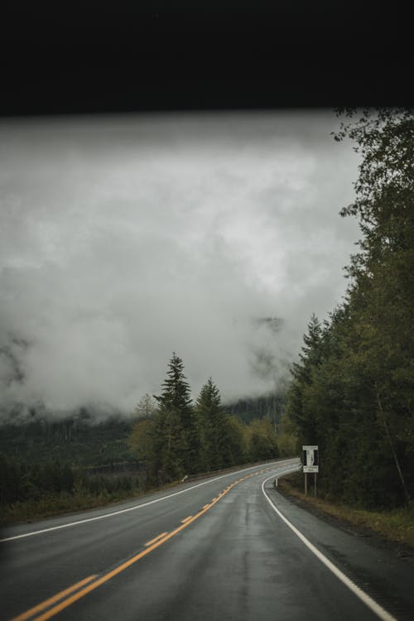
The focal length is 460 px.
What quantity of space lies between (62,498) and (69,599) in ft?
59.2

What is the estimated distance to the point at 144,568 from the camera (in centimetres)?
809

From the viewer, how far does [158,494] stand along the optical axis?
3394 centimetres

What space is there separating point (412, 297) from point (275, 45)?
32.1 ft

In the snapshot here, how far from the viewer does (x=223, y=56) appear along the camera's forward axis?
5102 mm

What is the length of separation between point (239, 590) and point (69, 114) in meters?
6.79

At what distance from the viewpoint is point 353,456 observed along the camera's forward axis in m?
27.1

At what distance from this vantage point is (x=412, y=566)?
851 cm

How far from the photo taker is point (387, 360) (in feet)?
54.2

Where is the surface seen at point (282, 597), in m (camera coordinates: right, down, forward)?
(1.02, 3.85, 6.23)

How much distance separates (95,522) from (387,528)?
31.0 ft

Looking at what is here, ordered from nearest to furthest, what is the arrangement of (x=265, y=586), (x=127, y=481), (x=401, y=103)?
(x=401, y=103) → (x=265, y=586) → (x=127, y=481)

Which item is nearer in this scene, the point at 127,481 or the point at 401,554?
the point at 401,554

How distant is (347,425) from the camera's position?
27.7 m

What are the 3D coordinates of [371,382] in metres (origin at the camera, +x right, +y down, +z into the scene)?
(8.28, 3.65, 23.41)

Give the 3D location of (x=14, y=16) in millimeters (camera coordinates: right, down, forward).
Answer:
(-1823, -2779, 4398)

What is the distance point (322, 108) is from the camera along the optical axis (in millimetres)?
5793

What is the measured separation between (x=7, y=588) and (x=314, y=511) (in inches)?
686

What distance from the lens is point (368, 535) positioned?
13.2 metres

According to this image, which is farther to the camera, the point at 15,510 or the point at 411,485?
the point at 411,485

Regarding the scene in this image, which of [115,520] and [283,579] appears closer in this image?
[283,579]

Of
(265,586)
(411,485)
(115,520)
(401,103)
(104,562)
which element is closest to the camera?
(401,103)

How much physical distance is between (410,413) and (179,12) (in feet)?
68.7
